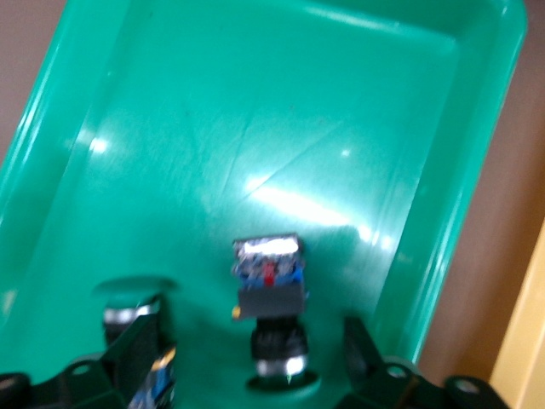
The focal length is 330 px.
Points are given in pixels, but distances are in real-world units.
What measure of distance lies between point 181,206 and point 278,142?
7.0cm

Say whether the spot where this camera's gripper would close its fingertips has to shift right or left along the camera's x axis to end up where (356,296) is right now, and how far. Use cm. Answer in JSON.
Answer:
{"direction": "right", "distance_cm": 5.7}

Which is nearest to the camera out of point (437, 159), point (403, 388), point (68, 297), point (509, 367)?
point (403, 388)

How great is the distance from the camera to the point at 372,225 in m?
0.187

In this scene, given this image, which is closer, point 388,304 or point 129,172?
point 388,304

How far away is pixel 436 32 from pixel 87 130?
0.740 ft

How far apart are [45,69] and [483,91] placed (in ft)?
0.799

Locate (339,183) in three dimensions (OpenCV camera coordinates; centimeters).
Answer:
(3.8, -1.3, 19.2)

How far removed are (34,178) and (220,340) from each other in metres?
0.150

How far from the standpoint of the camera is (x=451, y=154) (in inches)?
6.78

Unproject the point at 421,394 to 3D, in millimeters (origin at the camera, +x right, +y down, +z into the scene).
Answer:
(45, 58, 101)

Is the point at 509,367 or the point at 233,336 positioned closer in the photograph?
the point at 509,367

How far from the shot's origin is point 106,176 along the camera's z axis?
0.210 meters

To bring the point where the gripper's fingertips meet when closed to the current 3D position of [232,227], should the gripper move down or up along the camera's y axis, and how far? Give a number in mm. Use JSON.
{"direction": "up", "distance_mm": 47}

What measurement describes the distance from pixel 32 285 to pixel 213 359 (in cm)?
12.7

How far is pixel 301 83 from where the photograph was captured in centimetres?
20.0

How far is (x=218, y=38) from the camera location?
0.686 feet

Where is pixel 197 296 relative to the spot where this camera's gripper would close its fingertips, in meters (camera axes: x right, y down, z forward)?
(-0.035, -0.006, 0.031)

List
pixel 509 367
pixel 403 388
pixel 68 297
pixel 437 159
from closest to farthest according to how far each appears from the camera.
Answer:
pixel 403 388 < pixel 509 367 < pixel 437 159 < pixel 68 297

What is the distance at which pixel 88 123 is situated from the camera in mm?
214

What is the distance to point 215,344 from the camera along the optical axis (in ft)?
0.628

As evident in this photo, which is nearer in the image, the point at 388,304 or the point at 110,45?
the point at 388,304

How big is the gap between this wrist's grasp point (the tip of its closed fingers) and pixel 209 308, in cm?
4.1

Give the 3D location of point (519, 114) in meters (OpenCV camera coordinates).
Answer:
(0.137, -0.051, 0.183)

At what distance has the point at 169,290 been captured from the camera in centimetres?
19.7

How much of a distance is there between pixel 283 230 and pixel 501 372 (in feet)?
0.404

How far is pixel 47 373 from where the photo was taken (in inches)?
7.96
